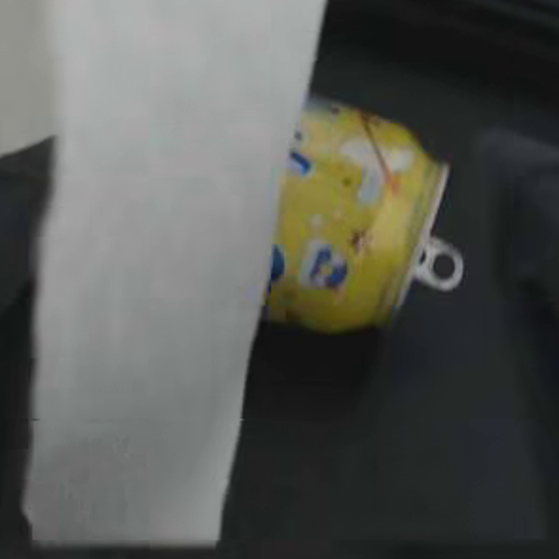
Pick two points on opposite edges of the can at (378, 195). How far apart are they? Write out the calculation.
Physical size ≈ 6.0 cm
Edge pixels: (357, 328), (390, 122)
Apparent size = sqrt((390 - 357)^2 + (328 - 122)^2) = 209 px
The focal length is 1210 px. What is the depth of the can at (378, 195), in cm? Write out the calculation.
Depth = focal length * physical size / apparent size = 1210 * 6.0 / 209 = 34.7 cm
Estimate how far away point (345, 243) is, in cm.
33.2
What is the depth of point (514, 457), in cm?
34.4
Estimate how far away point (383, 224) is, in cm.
33.1
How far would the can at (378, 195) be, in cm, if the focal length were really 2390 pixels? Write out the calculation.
Depth = focal length * physical size / apparent size = 2390 * 6.0 / 209 = 68.6 cm
